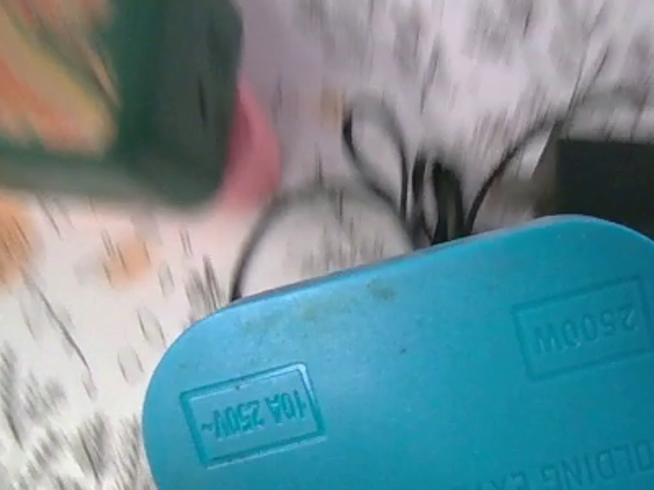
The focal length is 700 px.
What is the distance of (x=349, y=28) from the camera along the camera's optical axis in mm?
233

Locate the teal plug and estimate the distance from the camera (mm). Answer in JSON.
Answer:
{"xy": [440, 441], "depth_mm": 75}

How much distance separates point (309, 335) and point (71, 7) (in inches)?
3.35

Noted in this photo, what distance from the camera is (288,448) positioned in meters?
0.079

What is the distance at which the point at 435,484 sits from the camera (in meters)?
0.075

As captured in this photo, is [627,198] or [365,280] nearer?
[365,280]

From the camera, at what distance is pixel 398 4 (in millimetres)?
234

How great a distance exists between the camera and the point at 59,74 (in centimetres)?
13.3

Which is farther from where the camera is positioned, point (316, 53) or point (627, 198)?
point (316, 53)

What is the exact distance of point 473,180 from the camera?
213 millimetres

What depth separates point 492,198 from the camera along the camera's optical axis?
0.211 m

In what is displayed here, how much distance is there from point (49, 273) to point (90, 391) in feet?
0.119

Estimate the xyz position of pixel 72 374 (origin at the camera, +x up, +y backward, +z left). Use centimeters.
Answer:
(-3.6, -20.8, 6.8)

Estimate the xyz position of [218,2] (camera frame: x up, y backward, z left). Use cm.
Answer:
(5.3, -16.7, 2.3)

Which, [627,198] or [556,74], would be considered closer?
[627,198]

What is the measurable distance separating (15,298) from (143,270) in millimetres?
35

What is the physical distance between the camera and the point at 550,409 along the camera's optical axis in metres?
0.073

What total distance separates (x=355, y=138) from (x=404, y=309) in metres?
0.150
